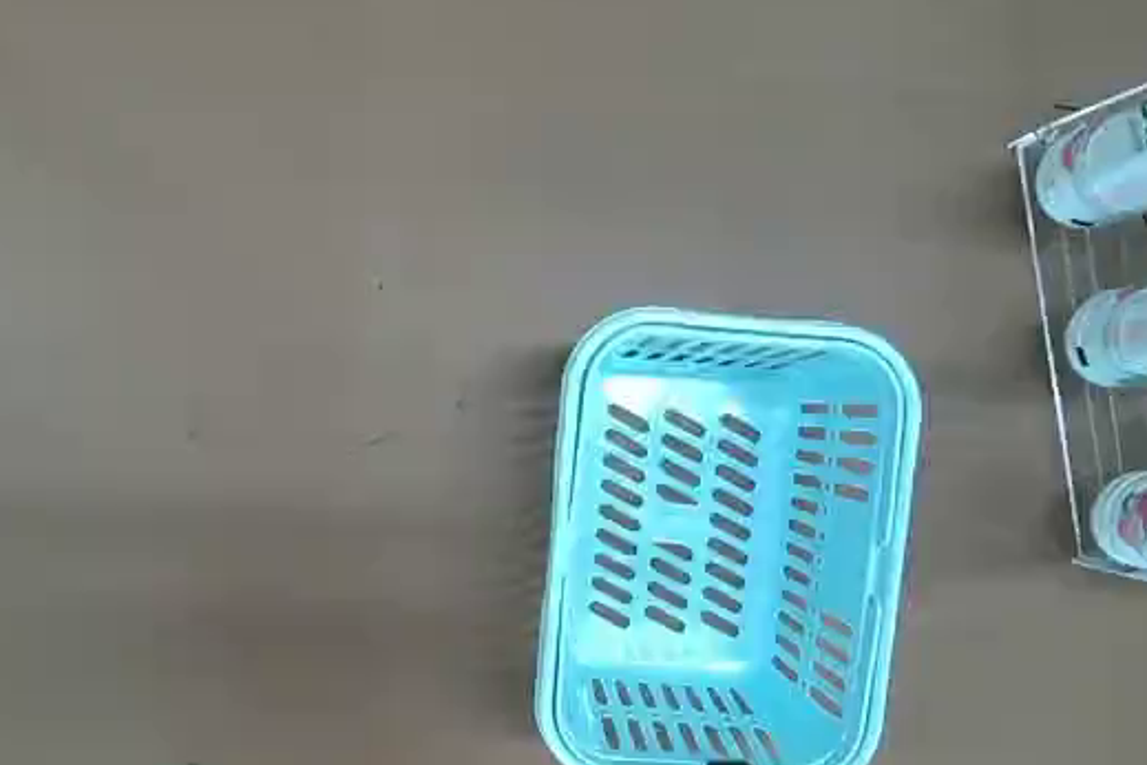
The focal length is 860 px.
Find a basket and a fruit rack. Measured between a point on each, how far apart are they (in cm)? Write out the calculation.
Basket: at (730, 527), depth ≈ 61.8 cm
Fruit rack: at (1137, 427), depth ≈ 62.4 cm
Offset across the image ≈ 31.1 cm
Depth offset = 62.4 − 61.8 = 0.6 cm
Total distance = √(offset across the image² + depth offset²) = √(31.1² + 0.6²) = 31.1 cm
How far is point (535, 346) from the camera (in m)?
0.619
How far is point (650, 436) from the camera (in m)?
0.611
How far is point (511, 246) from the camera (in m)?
0.614
